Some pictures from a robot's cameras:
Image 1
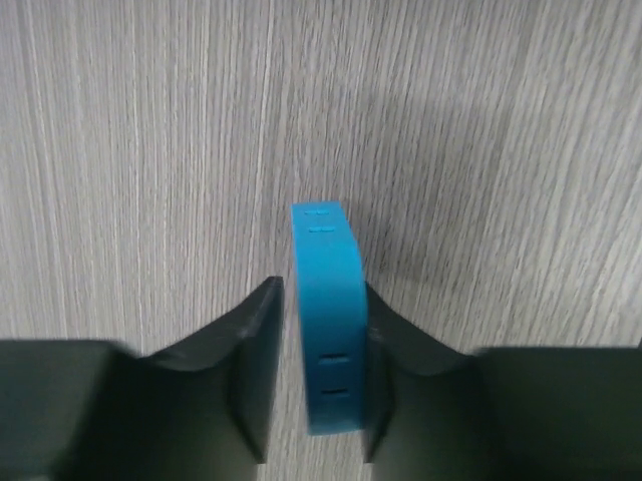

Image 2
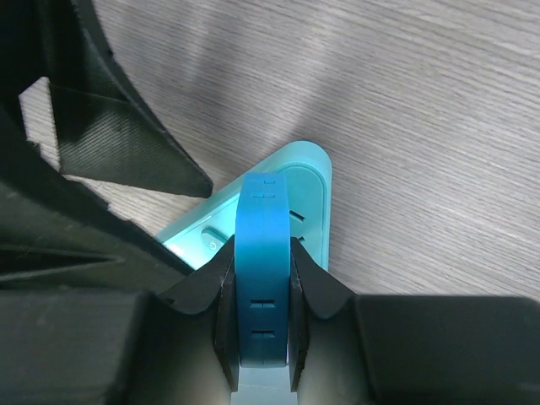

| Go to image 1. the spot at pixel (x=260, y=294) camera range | 12.2 cm |
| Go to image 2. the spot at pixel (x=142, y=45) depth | 20.2 cm |
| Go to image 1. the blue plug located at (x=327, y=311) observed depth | 9.5 cm |
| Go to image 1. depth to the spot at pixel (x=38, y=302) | 25.5 cm |
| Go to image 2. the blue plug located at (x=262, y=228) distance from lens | 9.8 cm |
